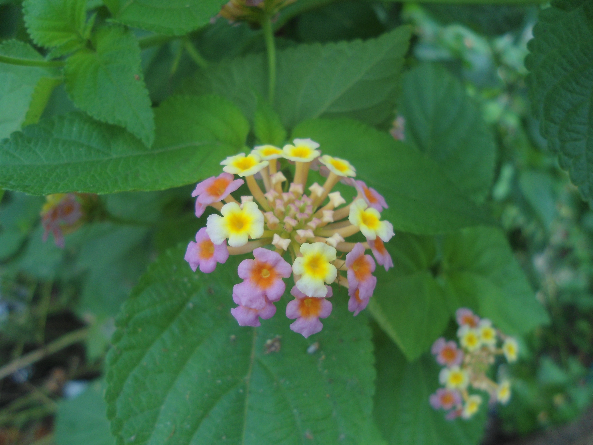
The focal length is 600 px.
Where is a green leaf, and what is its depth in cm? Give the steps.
Pixel: (317, 80)
Edge pixels: (185, 87), (399, 75)
Span in pixels = √((399 − 185)² + (87 − 75)²) = 214 px
True span ≈ 4.0 cm
Distance from the camera = focal length × true span / span in pixels = 600 × 4.0 / 214 = 11.2 cm
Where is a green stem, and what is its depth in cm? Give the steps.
Pixel: (270, 56)
Edge pixels: (267, 14), (272, 105)
Span in pixels = √((272 − 267)² + (105 − 14)²) = 91 px
True span ≈ 1.7 cm
Distance from the camera = focal length × true span / span in pixels = 600 × 1.7 / 91 = 11.2 cm
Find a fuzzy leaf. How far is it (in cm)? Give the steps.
Pixel: (112, 82)
Edge pixels: (93, 35), (146, 145)
Span in pixels = √((146 − 93)² + (145 − 35)²) = 122 px
True span ≈ 1.9 cm
Distance from the camera = focal length × true span / span in pixels = 600 × 1.9 / 122 = 9.3 cm
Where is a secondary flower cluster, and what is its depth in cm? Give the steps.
Pixel: (292, 233)
Edge pixels: (194, 190), (386, 269)
Span in pixels = √((386 − 194)² + (269 − 190)²) = 208 px
True span ≈ 3.0 cm
Distance from the camera = focal length × true span / span in pixels = 600 × 3.0 / 208 = 8.7 cm
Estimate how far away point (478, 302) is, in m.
0.13
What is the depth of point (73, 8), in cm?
9.3
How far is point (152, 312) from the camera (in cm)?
9.6
